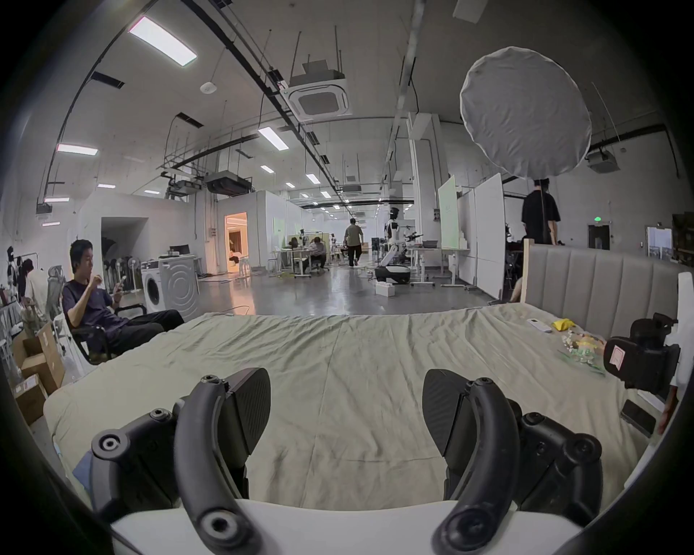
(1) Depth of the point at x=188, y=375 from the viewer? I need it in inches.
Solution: Maybe 18.0 in.
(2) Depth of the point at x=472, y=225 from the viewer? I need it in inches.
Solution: Maybe 123.6 in.
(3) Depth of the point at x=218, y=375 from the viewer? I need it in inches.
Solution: Maybe 19.2 in.
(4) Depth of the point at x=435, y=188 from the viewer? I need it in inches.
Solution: Maybe 200.0 in.
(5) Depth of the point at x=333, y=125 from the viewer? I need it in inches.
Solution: Maybe 201.3 in.
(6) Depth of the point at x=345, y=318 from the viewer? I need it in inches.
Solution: Maybe 38.3 in.
